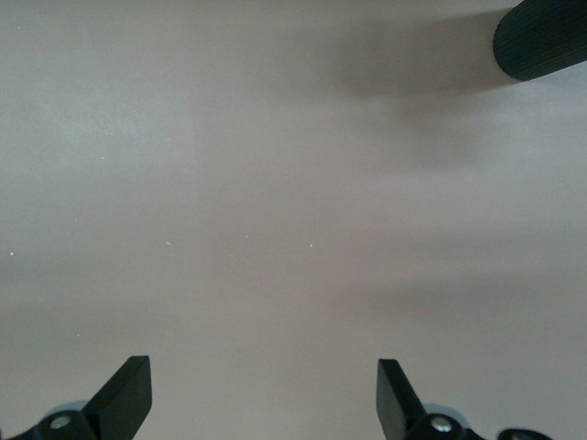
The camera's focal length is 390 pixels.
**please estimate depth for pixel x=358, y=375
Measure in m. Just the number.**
0.574

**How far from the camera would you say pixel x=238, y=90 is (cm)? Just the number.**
51.2

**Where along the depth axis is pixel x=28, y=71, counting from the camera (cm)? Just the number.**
50.3

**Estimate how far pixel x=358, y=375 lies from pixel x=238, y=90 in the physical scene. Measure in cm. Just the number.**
44.4

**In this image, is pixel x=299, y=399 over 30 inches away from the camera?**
No

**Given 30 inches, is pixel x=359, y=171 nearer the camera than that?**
Yes

